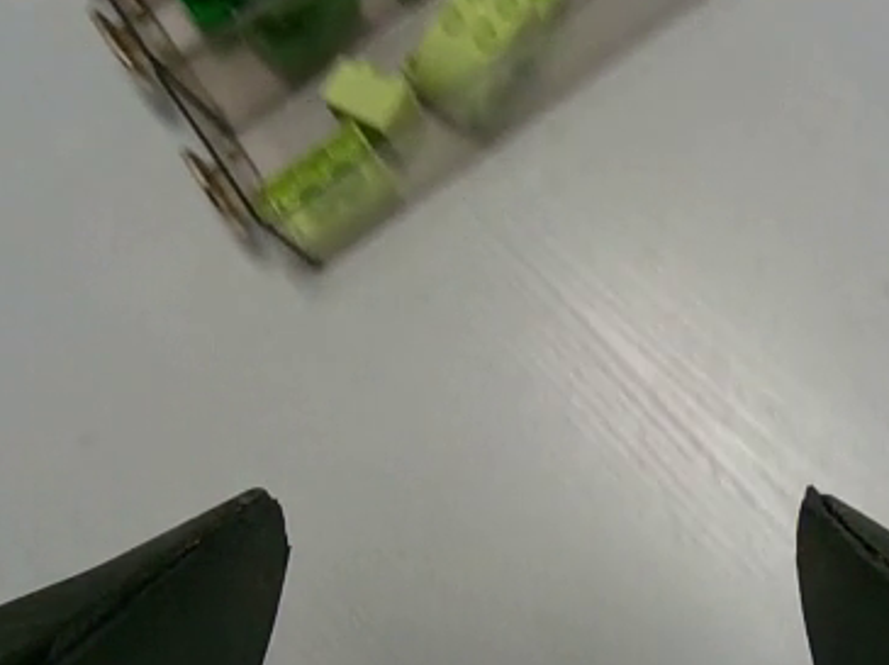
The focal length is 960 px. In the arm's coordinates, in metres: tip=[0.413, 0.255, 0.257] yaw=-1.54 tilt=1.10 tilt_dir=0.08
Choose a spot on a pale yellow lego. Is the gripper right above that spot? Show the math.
Pale yellow lego: pixel (371, 98)
Going straight down, the gripper lands at: (614, 574)
Offset right in the picture ≈ -0.097 m
Offset up in the picture ≈ 0.189 m
Picture right, in the arm's axes = (cos(yaw), sin(yaw)) = (cos(-1.54), sin(-1.54)) = (0.031, -1.000)
Picture up, in the arm's axes = (-sin(yaw), cos(yaw)) = (1.000, 0.031)
Move = offset right × picture right + offset up × picture up = -0.097 × (0.031, -1.000) + 0.189 × (1.000, 0.031) = (0.186, 0.103) m
New position = tip + move = (0.413, 0.255) + (0.186, 0.103) = (0.599, 0.358) m
Distance to move = √(0.186² + 0.103²) = 0.213 m
Lined up (within 0.02 m)? 0.213 ≥ 0.02, so no
